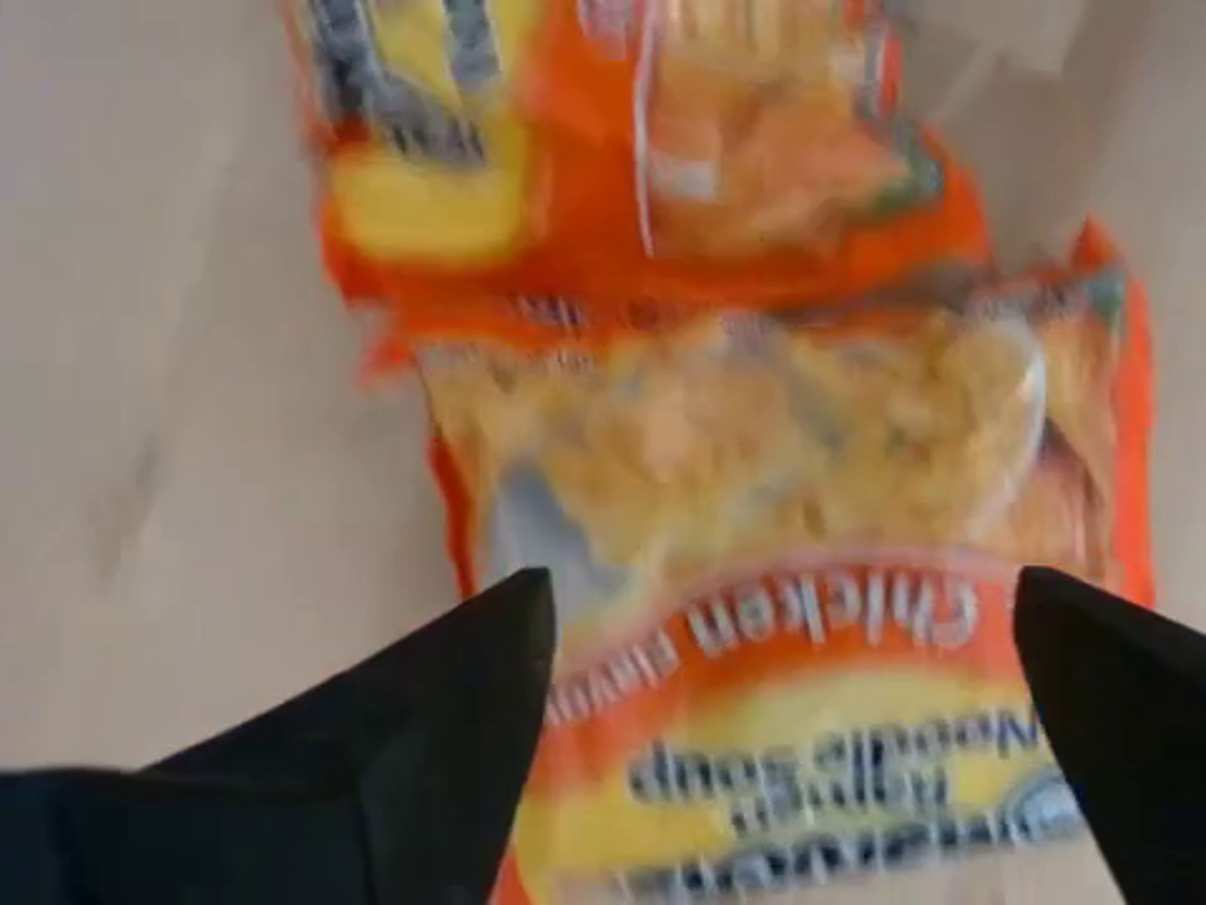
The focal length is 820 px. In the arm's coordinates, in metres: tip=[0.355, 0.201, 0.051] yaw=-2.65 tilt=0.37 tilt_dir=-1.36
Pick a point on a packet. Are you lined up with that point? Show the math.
Packet: pixel (782, 478)
Going straight down, the gripper lands at: (784, 583)
Offset right in the image ≈ 0.000 m
Offset up in the image ≈ 0.015 m
Image right, in the arm's axes = (cos(yaw), sin(yaw)) = (cos(-2.65), sin(-2.65)) = (-0.882, -0.472)
Image up, in the arm's axes = (-sin(yaw), cos(yaw)) = (0.472, -0.882)
Move = offset right · image right + offset up · image up = 0.000 · (-0.882, -0.472) + 0.015 · (0.472, -0.882) = (0.007, -0.013) m
New position = tip + move = (0.355, 0.201) + (0.007, -0.013) = (0.362, 0.188) m
Distance to move = √(0.007² + (-0.013)²) = 0.015 m
Lined up (within 0.02 m)? 0.015 < 0.02, so yes
